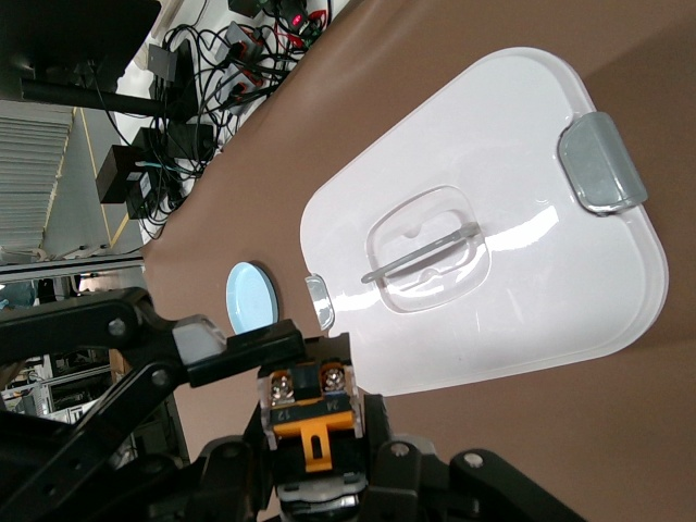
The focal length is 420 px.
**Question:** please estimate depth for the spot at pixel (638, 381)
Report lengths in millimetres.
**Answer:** About 398 millimetres

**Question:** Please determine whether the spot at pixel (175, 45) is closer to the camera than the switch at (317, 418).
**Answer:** No

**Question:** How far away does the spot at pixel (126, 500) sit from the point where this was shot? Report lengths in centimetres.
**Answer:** About 9.6 centimetres

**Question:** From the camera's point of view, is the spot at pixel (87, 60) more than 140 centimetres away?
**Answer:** No

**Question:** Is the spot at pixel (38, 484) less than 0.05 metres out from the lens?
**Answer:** No

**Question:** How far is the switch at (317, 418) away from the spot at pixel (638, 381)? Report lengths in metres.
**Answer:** About 0.403 metres

